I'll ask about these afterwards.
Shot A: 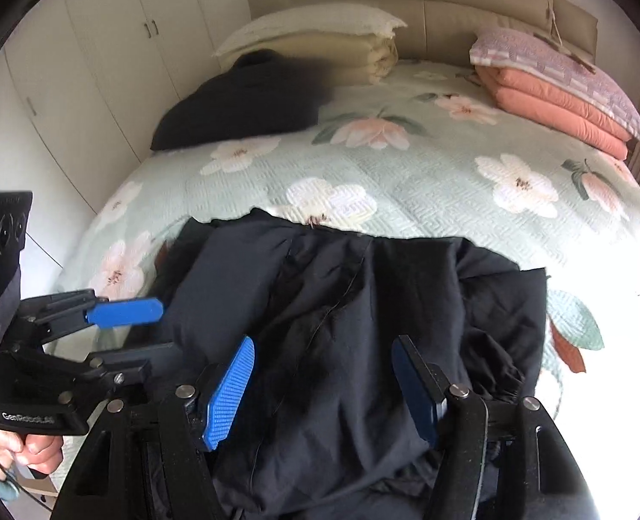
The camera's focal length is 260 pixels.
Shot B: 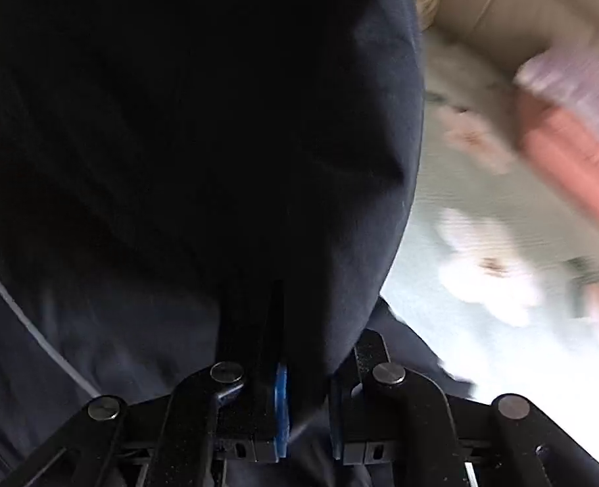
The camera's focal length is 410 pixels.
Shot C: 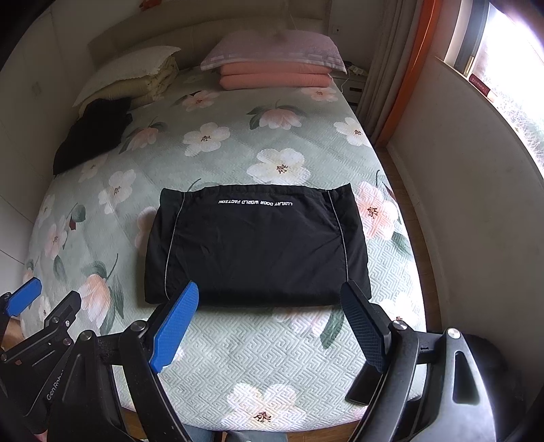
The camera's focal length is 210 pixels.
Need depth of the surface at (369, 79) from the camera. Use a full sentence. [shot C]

The surface at (369, 79) sits 109.3 cm from the camera.

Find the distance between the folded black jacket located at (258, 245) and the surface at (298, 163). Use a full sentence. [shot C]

The folded black jacket located at (258, 245) and the surface at (298, 163) sit about 36.4 cm from each other.

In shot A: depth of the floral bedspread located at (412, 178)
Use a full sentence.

Along the camera's viewing axis, the floral bedspread located at (412, 178) is 41.3 cm out.

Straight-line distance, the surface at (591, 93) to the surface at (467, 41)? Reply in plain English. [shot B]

Straight-line distance, the surface at (591, 93) to the surface at (467, 41): 54.5 cm.

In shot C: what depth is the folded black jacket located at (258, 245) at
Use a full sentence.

The folded black jacket located at (258, 245) lies at roughly 44.5 cm from the camera.

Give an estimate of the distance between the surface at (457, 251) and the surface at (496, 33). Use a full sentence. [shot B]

The distance of the surface at (457, 251) from the surface at (496, 33) is about 101.2 cm.

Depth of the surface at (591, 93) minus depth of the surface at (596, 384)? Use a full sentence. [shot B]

How much farther the surface at (591, 93) is than the surface at (596, 384) from the camera: 29.7 cm.

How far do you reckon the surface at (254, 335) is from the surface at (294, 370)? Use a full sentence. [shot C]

The vector from the surface at (254, 335) to the surface at (294, 370) has a length of 13.1 cm.

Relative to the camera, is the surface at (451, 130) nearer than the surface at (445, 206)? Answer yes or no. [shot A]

no

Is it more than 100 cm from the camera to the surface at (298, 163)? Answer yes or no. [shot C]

no

